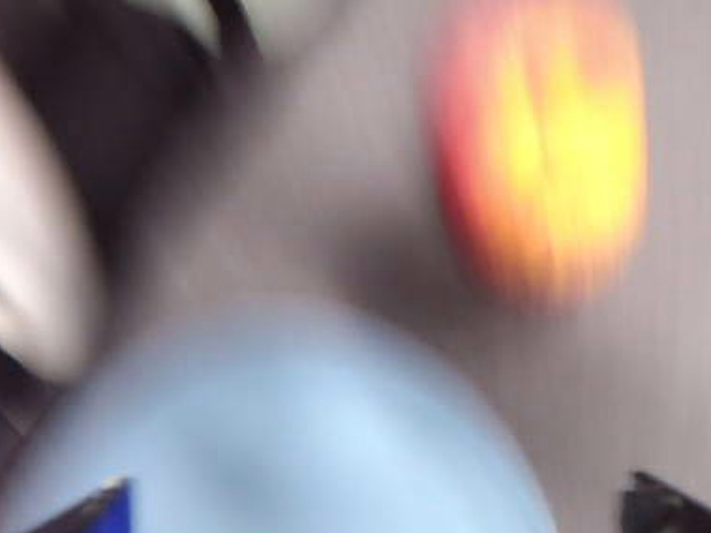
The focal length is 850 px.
Camera-to-point [430, 154] range in cm? Round it.
About 33 cm
At what distance from the camera does point [2, 333] appear in cm? Round it.
About 32 cm
Does the gap between the lens and point [85, 111] exceed 20 cm?
Yes
I'd like the distance from the camera to point [355, 250]. (Unit: cm) Round it.
About 32 cm
Which is further into the scene, point [323, 494] or point [229, 190]?
Point [229, 190]
How far is point [543, 344] from where the picture was taken in cm? Round it.
About 29 cm
